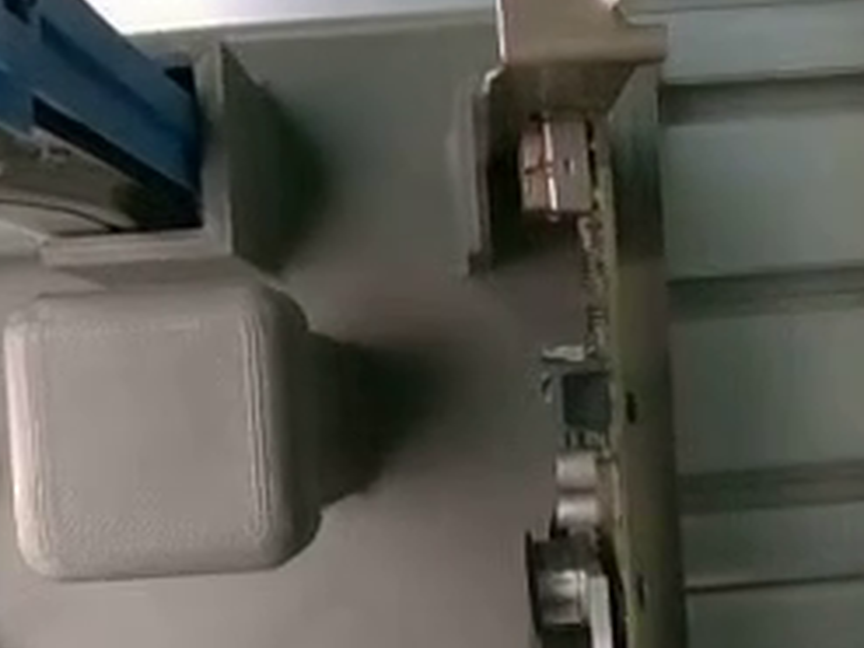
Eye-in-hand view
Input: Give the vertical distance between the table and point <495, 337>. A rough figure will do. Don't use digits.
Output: Zero centimetres
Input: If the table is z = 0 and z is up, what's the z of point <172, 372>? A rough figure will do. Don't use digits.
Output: Fourteen centimetres
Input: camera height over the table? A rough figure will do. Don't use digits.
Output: Twenty-eight centimetres
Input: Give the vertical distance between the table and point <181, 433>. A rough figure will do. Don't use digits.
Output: Fourteen centimetres
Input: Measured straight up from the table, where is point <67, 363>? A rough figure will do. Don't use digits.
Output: Fourteen centimetres
